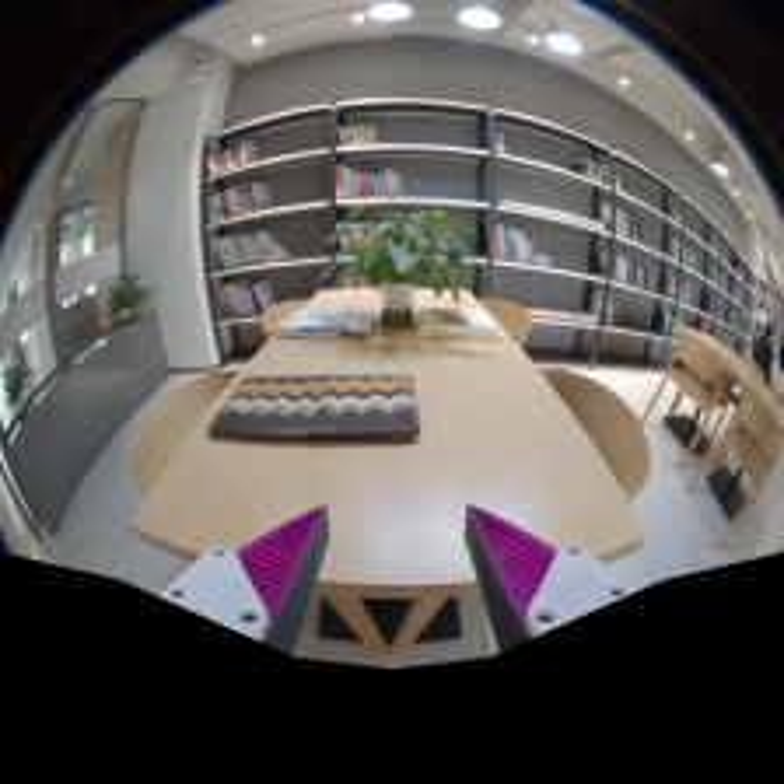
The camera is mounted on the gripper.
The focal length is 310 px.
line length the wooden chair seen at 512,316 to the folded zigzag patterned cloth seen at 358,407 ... 0.927 metres
